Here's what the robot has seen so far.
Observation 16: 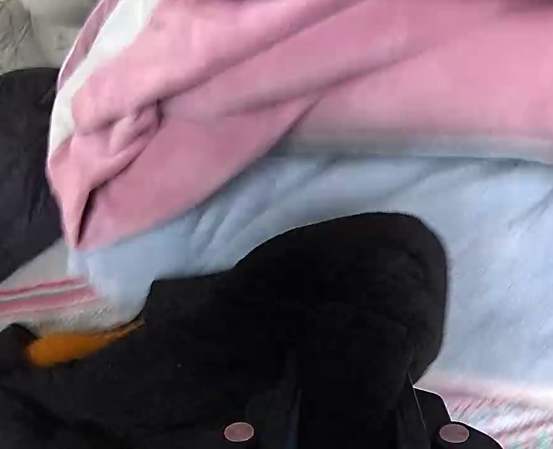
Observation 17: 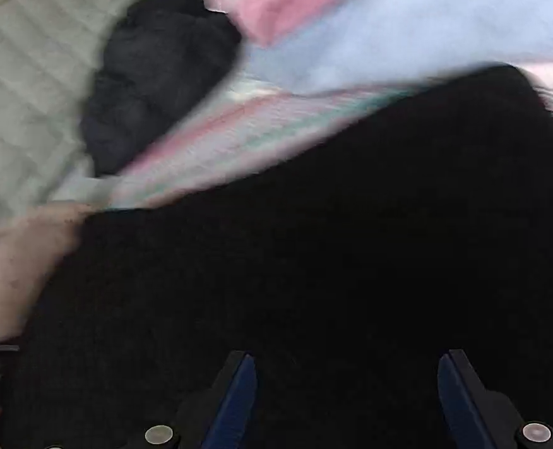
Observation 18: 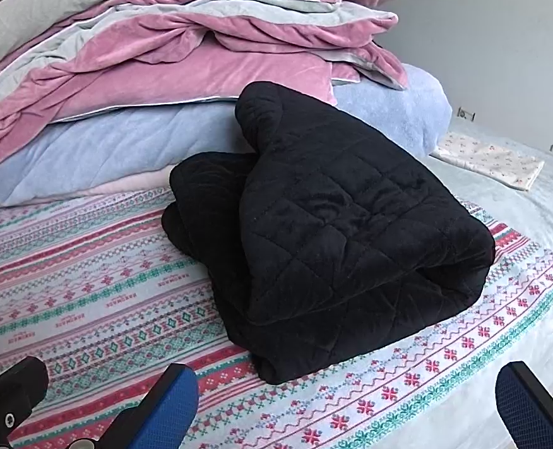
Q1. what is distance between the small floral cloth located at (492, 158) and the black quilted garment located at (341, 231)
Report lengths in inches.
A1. 20.8

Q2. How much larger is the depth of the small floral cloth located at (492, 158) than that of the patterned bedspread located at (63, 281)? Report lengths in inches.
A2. 9.4

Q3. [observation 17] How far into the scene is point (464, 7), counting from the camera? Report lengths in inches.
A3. 10.9

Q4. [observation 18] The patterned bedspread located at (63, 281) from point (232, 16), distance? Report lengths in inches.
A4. 17.0

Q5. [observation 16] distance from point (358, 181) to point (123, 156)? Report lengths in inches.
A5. 5.2

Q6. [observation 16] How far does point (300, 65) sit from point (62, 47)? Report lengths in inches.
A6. 65.4

